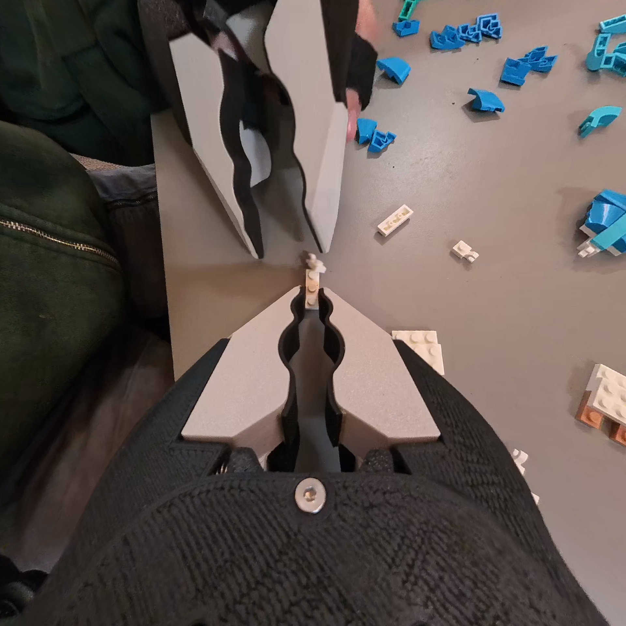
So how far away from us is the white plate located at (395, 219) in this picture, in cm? 17
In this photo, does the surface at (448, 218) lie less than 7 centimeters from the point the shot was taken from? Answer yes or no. no
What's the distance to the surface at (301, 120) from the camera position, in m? 0.11
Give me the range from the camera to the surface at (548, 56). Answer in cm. 20
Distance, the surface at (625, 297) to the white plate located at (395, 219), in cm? 13
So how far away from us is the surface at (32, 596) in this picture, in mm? 122
